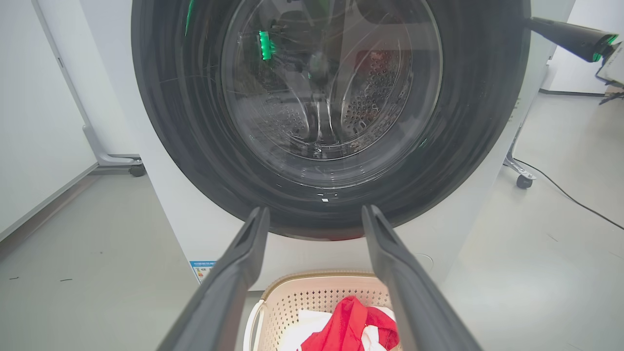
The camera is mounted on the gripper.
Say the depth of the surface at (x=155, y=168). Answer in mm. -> approximately 362 mm
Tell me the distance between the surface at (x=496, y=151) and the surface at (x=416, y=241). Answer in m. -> approximately 0.214 m
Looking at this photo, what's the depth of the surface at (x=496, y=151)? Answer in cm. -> approximately 35.5 cm
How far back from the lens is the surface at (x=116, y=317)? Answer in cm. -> approximately 43.0 cm
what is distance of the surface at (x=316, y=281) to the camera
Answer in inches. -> approximately 17.8 in
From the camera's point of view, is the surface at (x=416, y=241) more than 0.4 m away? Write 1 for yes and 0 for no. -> 1
